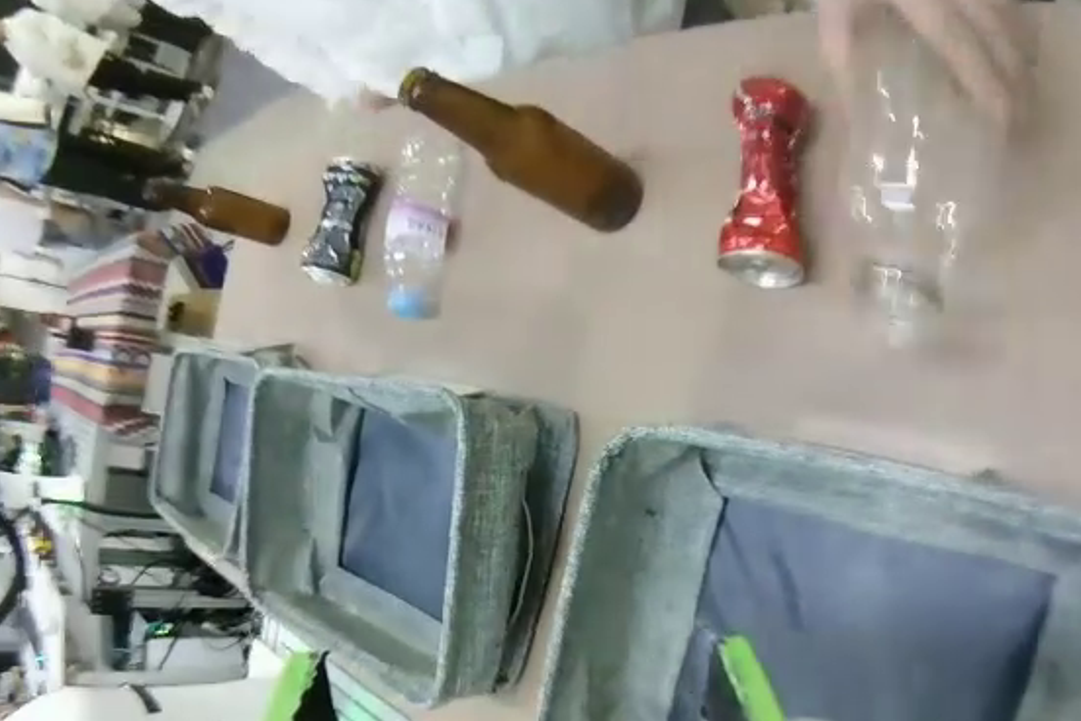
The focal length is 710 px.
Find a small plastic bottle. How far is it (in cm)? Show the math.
Pixel: (429, 177)
Endpoints: (389, 218), (451, 229)
Size in the image = √((451 - 389)² + (229 - 218)²) = 63 px
Actual size ≈ 5.6 cm
Depth = focal length × actual size / size in the image = 710 × 5.6 / 63 = 63.1 cm
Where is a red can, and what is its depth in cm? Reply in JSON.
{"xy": [760, 238], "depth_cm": 36.5}
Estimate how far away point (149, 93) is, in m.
3.677
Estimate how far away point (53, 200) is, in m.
3.667
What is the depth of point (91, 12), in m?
3.178
